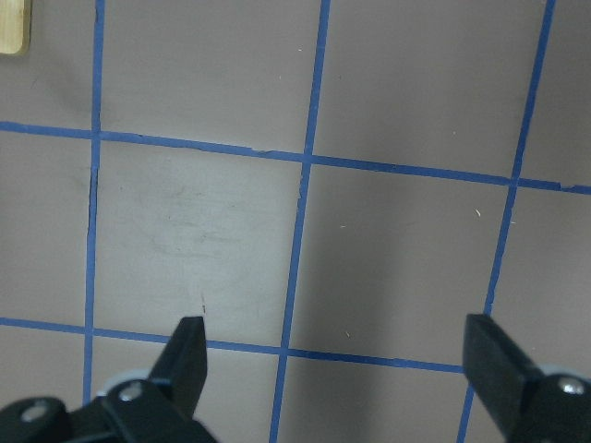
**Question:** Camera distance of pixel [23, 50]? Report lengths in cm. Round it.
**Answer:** 46 centimetres

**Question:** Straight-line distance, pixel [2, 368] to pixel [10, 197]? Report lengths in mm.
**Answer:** 217 millimetres

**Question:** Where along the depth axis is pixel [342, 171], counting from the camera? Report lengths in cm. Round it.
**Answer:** 49 centimetres

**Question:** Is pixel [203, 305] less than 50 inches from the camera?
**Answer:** yes

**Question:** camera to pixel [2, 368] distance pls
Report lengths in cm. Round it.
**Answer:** 53 centimetres

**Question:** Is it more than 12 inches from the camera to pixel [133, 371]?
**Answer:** yes

